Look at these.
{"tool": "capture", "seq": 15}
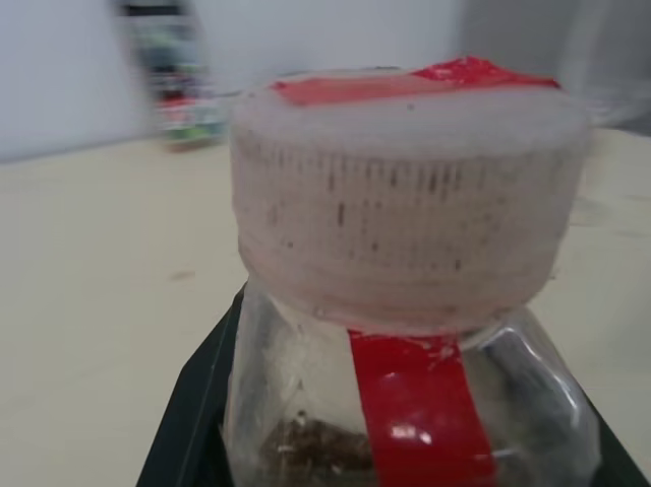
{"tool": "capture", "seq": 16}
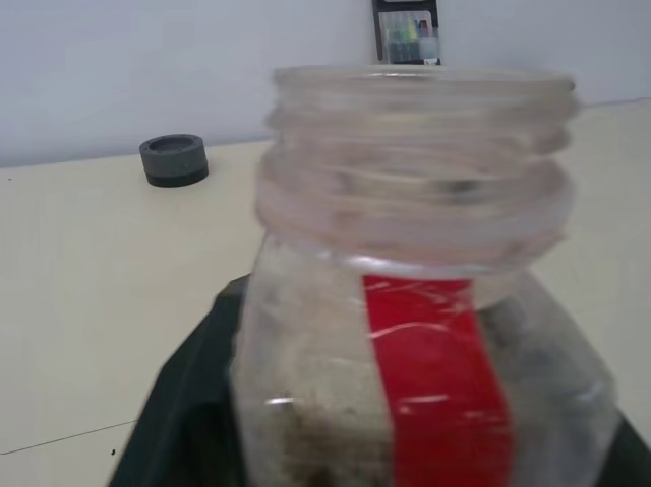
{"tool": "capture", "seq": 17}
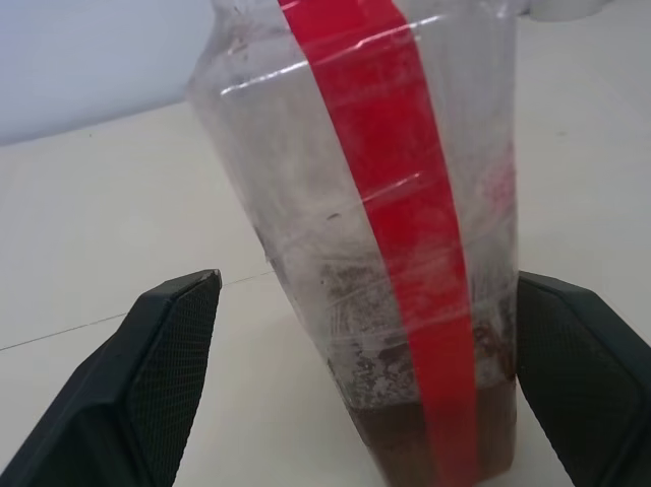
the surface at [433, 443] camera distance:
4 in
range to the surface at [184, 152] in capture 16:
17 in
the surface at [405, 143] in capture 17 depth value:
2 in
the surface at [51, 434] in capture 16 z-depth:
7 in
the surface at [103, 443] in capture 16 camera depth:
7 in
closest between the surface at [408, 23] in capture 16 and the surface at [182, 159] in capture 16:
the surface at [182, 159] in capture 16
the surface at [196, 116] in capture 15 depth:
20 in
